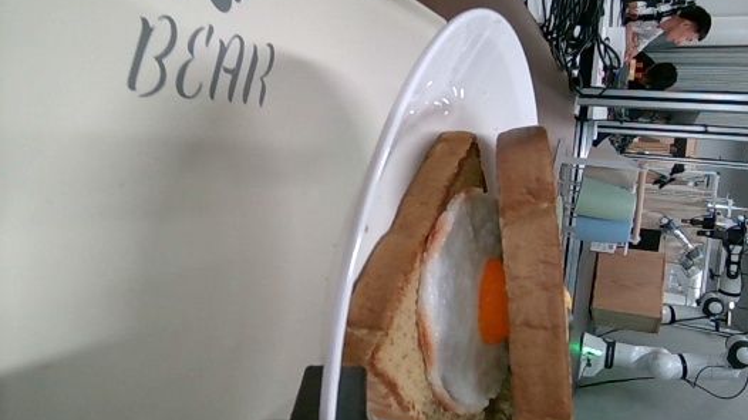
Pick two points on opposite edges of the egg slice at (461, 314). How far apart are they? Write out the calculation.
Physical size ≈ 7.9 cm
Endpoints: (453, 198), (468, 411)
Apparent size = √((468 - 453)² + (411 - 198)²) = 214 px
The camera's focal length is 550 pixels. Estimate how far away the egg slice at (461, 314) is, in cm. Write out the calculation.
Depth = focal length × physical size / apparent size = 550 × 7.9 / 214 = 20.3 cm
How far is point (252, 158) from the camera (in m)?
0.263
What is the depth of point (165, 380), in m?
0.225
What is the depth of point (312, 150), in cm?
31.0
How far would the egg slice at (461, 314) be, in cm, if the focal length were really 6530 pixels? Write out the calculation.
Depth = focal length × physical size / apparent size = 6530 × 7.9 / 214 = 241.1 cm
